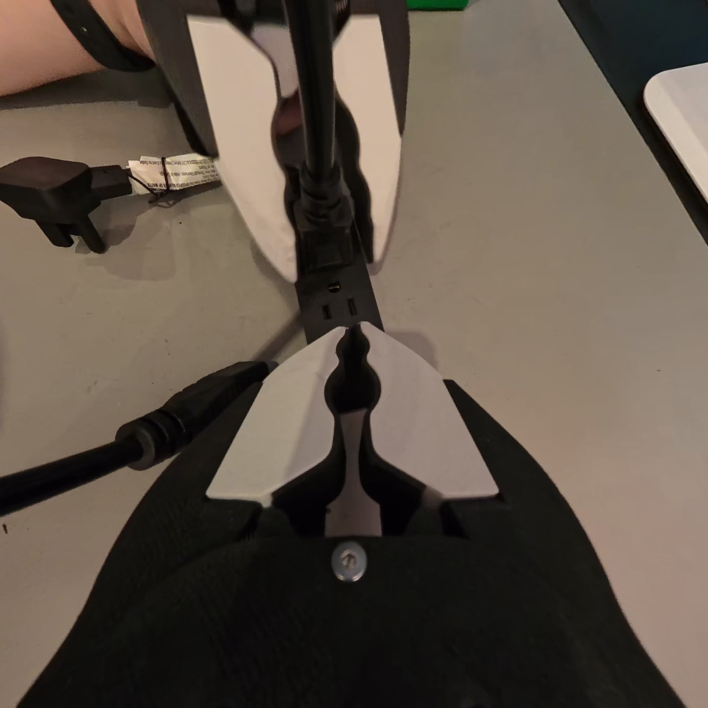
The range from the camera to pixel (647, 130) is 20.7cm.
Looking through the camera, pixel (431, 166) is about 19.8cm away.
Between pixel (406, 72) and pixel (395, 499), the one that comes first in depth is pixel (395, 499).
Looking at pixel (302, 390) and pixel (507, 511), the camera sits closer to pixel (507, 511).
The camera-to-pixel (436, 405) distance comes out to 8.9cm.
